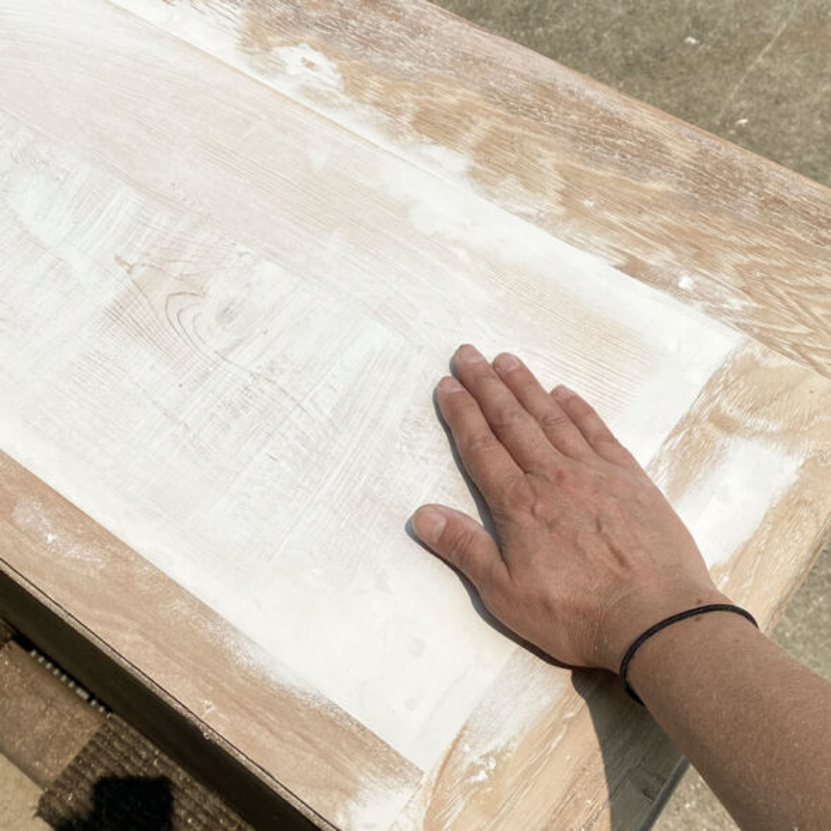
The photo places pixel (x=247, y=597) at a depth of 0.676 m.
The depth of the thin black bracelet is 0.623 m.
Looking through the camera, pixel (x=144, y=255) is about 0.757 m away.
A string stretched from pixel (x=121, y=459) to the thin black bracelet located at (x=664, y=626) would measure 0.306 m.
The range from the camera to pixel (x=142, y=123) is 0.792 m.
